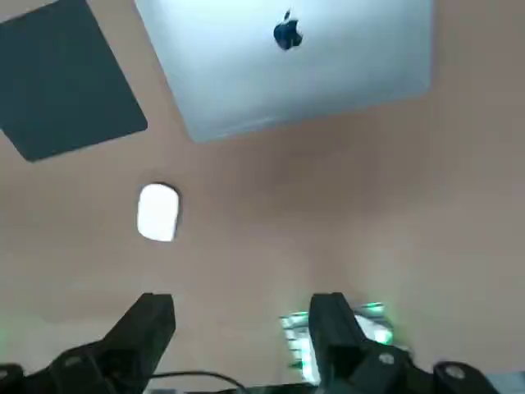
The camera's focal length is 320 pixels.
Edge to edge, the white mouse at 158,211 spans 6.6 centimetres.
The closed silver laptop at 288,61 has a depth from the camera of 36.3 centimetres.
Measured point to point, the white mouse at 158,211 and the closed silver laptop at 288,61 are 28.8 centimetres apart.
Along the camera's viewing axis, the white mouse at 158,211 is 48.8 centimetres out.
